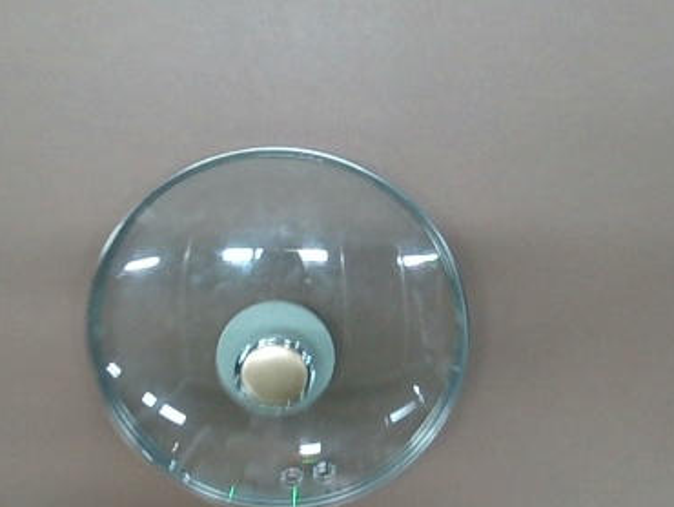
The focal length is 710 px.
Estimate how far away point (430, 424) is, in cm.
45.5
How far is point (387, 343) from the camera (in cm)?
44.3
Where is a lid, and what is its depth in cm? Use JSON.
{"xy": [223, 274], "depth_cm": 43.3}
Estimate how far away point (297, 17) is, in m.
0.39
